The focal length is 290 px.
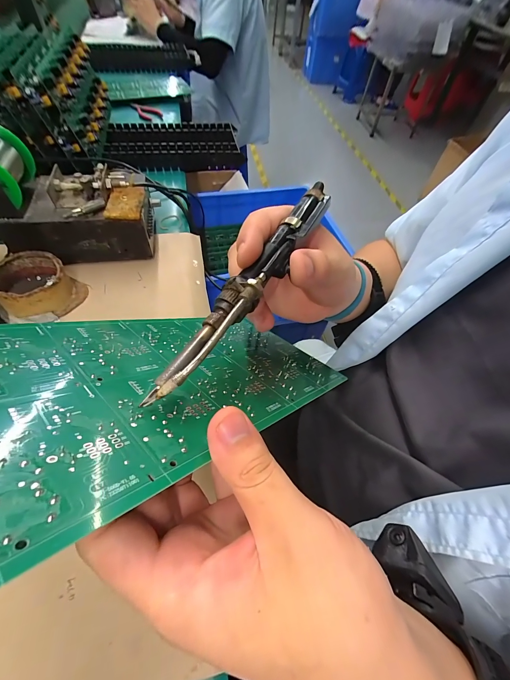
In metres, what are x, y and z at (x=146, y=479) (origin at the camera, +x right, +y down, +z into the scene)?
(-0.040, 0.052, 0.104)

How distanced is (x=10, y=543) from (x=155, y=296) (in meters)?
0.35

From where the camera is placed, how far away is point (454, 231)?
10.17 inches

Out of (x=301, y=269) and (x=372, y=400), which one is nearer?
(x=301, y=269)

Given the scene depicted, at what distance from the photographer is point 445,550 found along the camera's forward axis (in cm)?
18.3

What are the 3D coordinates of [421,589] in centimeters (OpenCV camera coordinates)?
(10.1, 15.2, 17.0)

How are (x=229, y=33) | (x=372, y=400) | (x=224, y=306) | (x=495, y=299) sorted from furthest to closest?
(x=229, y=33), (x=372, y=400), (x=495, y=299), (x=224, y=306)

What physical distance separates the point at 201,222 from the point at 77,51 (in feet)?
1.57

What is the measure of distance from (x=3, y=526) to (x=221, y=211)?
1046 mm

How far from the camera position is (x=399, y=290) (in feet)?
0.99

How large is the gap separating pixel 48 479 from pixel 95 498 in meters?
0.02

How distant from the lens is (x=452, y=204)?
0.28 m

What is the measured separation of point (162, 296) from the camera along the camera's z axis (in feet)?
1.32

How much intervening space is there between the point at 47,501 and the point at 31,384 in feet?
0.20

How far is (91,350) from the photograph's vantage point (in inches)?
6.49

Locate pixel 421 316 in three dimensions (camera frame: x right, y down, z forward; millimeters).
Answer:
(147, -20, 256)

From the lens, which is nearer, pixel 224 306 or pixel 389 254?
pixel 224 306

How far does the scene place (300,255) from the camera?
18.0 cm

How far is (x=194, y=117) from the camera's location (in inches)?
54.84

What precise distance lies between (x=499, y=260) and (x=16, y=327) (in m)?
0.32

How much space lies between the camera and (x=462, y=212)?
258 mm

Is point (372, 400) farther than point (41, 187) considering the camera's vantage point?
No

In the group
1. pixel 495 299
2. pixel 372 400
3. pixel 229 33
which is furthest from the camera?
pixel 229 33
